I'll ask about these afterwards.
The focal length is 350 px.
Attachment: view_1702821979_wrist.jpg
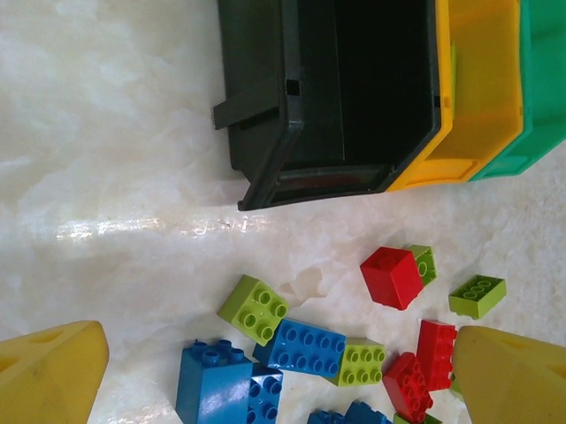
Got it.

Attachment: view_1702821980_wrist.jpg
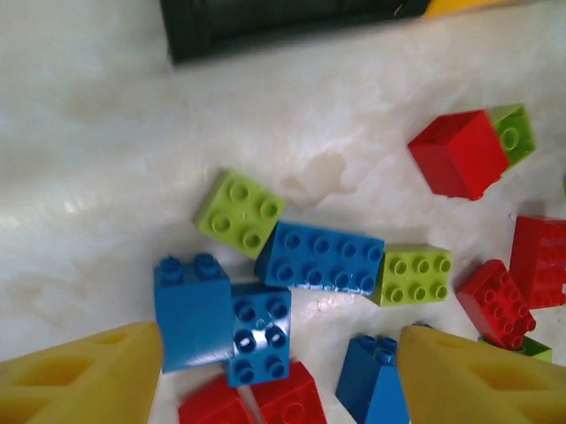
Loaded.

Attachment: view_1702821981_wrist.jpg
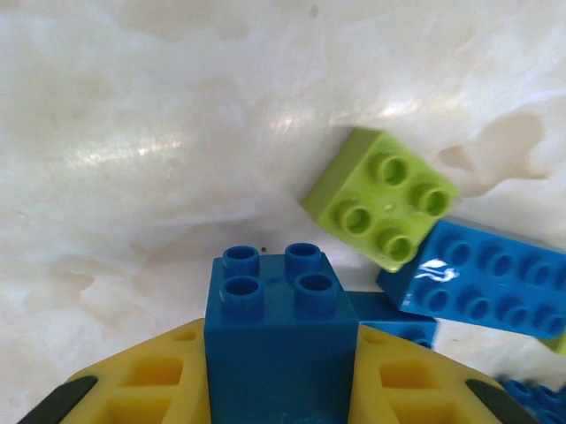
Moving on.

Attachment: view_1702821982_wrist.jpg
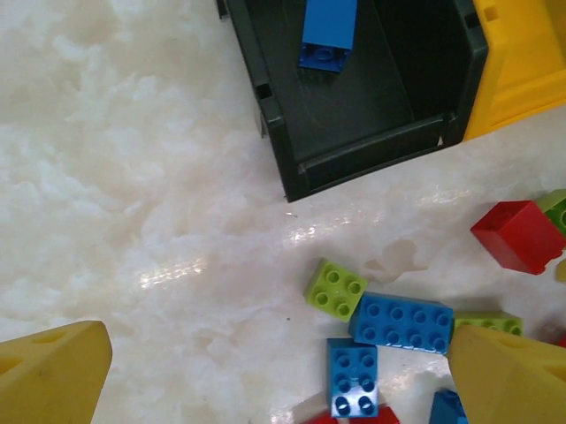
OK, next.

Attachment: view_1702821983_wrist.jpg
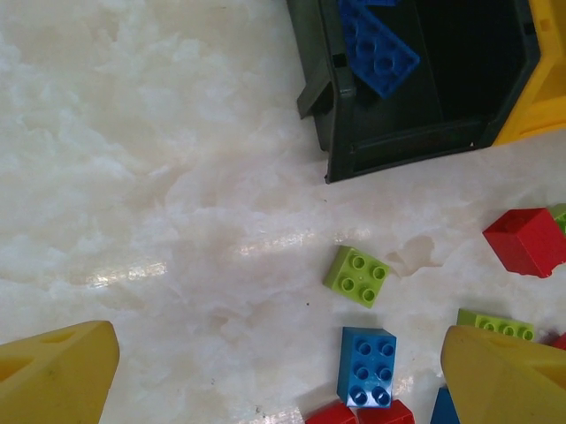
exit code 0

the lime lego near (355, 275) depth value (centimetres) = 23
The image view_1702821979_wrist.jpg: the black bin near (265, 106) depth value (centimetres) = 16
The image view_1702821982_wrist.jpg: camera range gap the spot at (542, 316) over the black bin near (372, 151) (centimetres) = 4
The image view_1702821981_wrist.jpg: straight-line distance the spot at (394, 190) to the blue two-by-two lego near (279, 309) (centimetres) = 5
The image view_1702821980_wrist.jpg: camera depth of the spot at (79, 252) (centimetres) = 16
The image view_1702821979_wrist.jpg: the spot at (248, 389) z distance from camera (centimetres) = 20
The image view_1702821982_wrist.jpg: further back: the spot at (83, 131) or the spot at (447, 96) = spot at (83, 131)
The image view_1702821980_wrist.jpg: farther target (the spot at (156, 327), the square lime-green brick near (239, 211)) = square lime-green brick near (239, 211)
